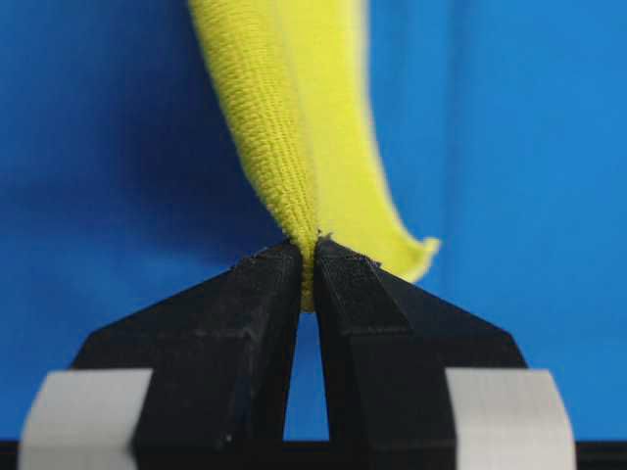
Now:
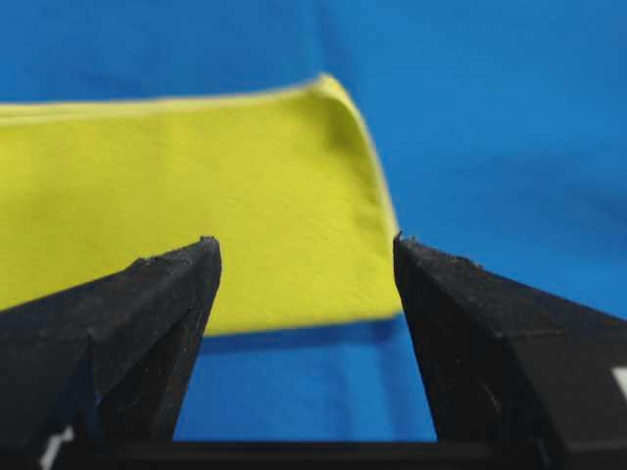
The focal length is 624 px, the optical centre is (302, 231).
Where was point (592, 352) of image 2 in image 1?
on the gripper
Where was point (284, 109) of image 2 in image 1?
out of view
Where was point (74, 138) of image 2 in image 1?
out of view
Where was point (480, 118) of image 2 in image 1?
out of view
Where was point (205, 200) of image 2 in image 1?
out of view
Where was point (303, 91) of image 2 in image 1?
out of view
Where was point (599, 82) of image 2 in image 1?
out of view
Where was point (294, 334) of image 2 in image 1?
out of view
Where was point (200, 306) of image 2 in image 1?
on the gripper
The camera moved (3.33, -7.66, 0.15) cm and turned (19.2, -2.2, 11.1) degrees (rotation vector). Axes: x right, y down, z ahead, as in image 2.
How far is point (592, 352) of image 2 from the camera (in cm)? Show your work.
Match in image 1: it moves with the camera, so can't triangulate
Estimated depth ≈ 9.0 cm
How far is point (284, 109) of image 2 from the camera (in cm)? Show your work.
Match in image 1: out of view, so can't triangulate
Estimated depth ≈ 36.0 cm
